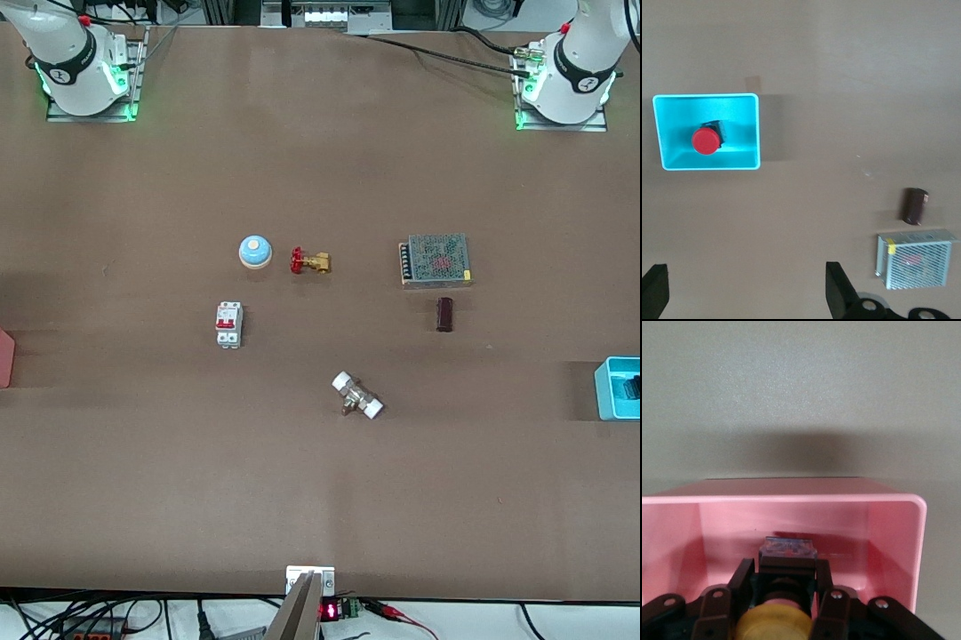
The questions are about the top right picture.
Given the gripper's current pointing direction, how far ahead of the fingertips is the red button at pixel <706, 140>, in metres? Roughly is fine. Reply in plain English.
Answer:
The red button at pixel <706, 140> lies ahead of the gripper tips, along the gripper axis, by 0.21m.
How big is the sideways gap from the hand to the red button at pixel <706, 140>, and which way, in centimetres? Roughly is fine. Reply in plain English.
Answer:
Relative to the jaws, the side-to-side position of the red button at pixel <706, 140> is 7cm to the left.
